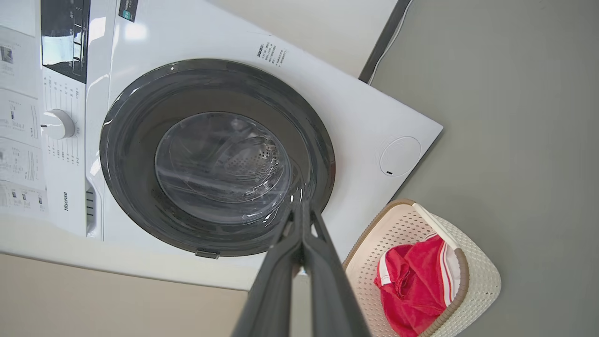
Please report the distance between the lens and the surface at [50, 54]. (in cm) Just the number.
38.5

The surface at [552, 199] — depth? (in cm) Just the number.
35.5

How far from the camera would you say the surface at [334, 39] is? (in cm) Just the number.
84.9

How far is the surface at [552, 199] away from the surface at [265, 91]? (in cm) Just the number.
53.1

